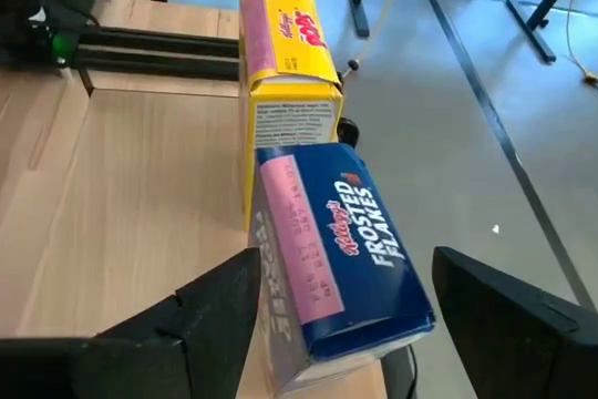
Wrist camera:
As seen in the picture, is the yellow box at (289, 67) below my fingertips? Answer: No.
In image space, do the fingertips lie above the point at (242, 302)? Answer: Yes.
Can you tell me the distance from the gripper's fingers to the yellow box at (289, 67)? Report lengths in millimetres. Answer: 84 mm, roughly.
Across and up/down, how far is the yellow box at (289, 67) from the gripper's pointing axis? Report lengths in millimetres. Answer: The gripper should go 22 mm to the left and 55 mm up.
